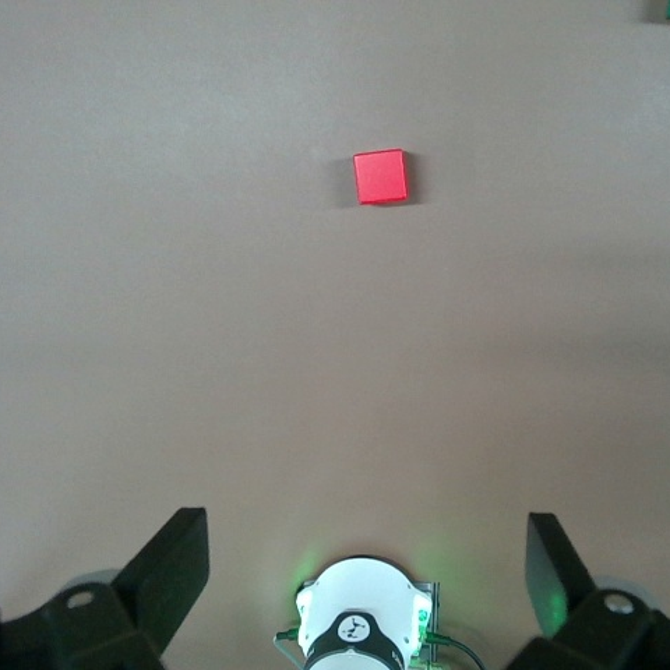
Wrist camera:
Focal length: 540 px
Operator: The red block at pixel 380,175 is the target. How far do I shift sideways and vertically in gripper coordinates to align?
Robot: 1.2 cm to the left / 19.4 cm up
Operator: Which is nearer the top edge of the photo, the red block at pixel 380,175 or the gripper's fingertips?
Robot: the red block at pixel 380,175
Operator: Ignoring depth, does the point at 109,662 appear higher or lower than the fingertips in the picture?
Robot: lower
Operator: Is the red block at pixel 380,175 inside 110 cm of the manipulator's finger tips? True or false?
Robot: true
